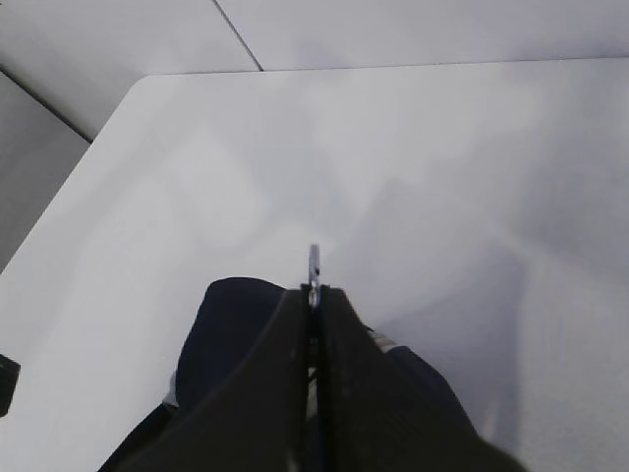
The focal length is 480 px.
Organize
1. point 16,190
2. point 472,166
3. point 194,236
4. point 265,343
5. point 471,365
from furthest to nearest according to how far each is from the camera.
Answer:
point 16,190, point 194,236, point 472,166, point 471,365, point 265,343

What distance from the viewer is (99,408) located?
17.43 inches

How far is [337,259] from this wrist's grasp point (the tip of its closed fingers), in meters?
0.303

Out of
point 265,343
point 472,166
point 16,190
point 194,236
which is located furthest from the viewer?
point 16,190

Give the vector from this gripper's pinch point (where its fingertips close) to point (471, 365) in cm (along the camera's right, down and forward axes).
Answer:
(10.6, 7.4, 20.7)

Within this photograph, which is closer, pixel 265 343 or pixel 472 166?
pixel 265 343

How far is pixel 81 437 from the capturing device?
435 millimetres

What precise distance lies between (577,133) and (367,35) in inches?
8.98

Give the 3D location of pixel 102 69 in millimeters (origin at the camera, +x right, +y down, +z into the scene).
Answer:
(-347, -241, 788)

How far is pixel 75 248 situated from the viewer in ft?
1.957

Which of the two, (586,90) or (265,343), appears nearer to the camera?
(265,343)

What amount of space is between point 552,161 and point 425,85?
0.161 m

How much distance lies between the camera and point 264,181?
1.698 ft

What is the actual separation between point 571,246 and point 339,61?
0.328 m

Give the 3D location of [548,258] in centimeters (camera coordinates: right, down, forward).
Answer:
(16.4, 2.8, 34.3)

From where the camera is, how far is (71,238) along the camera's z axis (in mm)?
610

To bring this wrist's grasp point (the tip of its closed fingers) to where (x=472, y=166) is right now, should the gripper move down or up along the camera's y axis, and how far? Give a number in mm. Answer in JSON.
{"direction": "up", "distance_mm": 69}

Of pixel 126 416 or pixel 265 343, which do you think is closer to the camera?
pixel 265 343

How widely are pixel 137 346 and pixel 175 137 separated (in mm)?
289

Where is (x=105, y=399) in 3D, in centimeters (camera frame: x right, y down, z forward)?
(-19.3, 16.6, 44.5)

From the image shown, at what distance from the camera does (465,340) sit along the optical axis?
1.109 feet

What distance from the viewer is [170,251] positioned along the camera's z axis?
52.1cm

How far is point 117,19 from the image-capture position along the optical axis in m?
0.642

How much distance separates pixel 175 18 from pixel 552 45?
0.426 m

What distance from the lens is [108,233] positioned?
23.06 inches

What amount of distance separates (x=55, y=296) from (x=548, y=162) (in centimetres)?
53.1

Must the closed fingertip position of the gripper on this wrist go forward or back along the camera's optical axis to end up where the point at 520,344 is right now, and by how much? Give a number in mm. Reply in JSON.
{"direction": "forward", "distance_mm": 200}
